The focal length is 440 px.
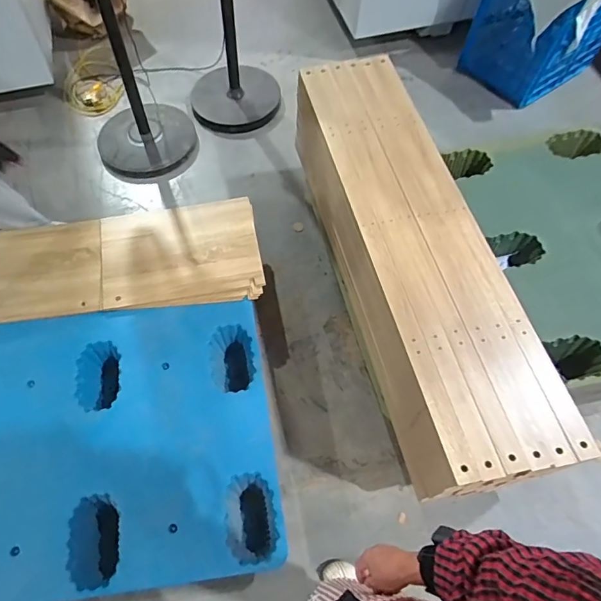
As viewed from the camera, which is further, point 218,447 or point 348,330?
point 348,330

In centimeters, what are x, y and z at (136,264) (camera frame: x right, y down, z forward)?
(-54.2, -11.6, 142.9)

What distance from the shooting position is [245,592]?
3.626ft

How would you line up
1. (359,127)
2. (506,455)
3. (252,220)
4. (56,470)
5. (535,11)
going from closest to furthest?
(506,455), (56,470), (359,127), (252,220), (535,11)

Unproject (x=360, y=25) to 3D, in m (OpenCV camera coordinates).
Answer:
(0.235, -1.128, 2.005)

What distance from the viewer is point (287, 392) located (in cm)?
140.4

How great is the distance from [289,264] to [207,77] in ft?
3.13

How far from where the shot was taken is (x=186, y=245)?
1.47m

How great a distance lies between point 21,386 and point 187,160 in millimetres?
1079

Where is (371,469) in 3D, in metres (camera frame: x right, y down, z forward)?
(0.207, 0.508, 1.302)

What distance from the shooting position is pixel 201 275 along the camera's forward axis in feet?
4.64

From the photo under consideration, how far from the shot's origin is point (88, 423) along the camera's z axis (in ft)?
3.85

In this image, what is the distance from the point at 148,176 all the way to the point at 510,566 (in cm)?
174.4

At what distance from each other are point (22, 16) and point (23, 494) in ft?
5.62

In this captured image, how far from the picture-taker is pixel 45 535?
102.9 cm

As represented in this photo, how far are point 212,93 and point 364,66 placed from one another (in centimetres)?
76.7

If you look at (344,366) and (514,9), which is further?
(514,9)

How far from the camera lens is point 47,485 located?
1.09 meters

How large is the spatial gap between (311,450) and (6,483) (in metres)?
0.86

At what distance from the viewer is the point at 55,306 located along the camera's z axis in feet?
4.39

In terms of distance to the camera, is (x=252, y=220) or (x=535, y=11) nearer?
(x=252, y=220)

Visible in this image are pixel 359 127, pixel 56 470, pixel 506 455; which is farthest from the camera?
pixel 359 127

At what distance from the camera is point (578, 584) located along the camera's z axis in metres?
0.36
